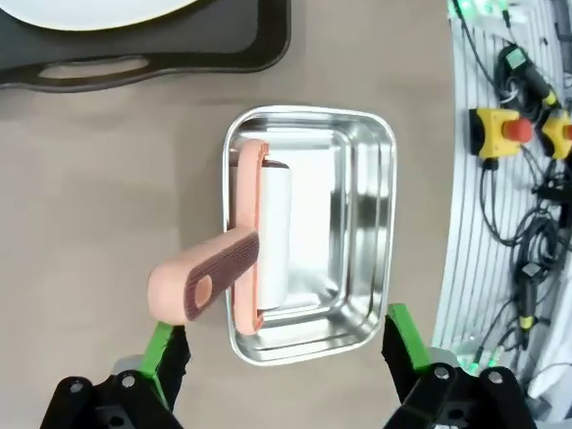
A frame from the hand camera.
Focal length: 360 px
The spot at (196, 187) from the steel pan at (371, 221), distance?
140 millimeters
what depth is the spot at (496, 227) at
585 millimeters
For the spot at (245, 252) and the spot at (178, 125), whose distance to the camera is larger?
The spot at (178, 125)
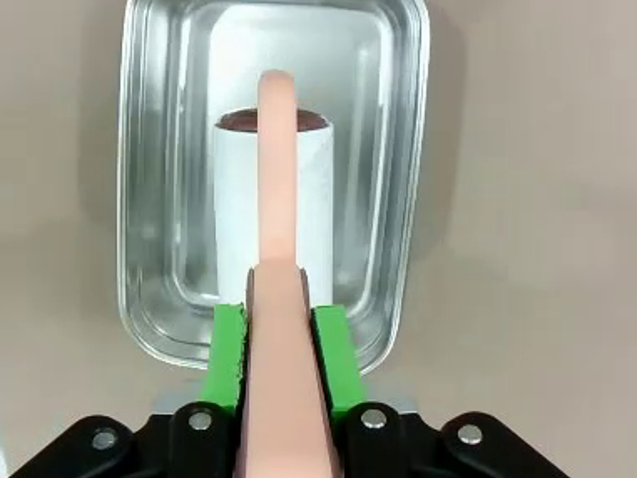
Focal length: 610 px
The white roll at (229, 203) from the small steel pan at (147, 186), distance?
94 millimeters
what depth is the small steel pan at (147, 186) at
284 millimeters
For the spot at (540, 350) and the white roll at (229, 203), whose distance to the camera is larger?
The spot at (540, 350)
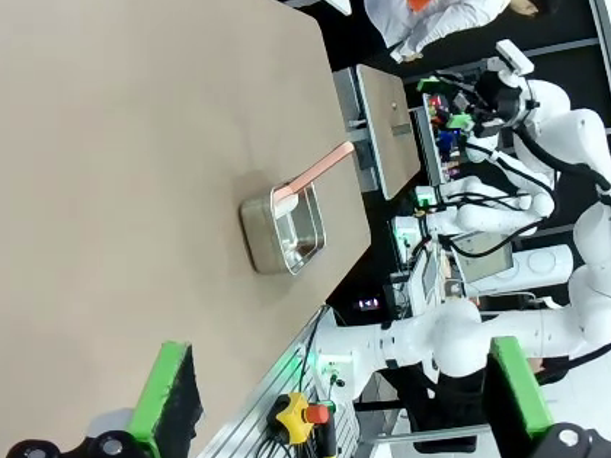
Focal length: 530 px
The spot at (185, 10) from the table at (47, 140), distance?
337 millimeters
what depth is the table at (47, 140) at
422 millimeters
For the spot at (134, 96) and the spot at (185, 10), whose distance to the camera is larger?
The spot at (185, 10)
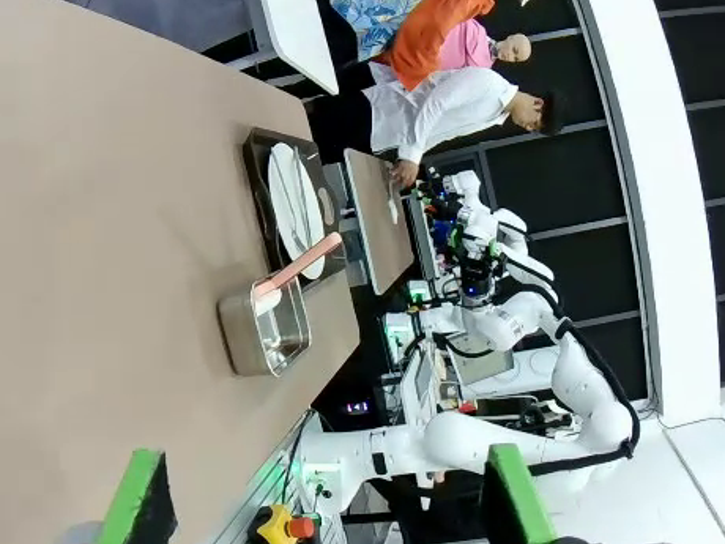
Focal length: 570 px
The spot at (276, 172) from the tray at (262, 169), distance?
28 millimeters
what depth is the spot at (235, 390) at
714 millimeters
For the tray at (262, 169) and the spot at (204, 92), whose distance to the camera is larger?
The tray at (262, 169)
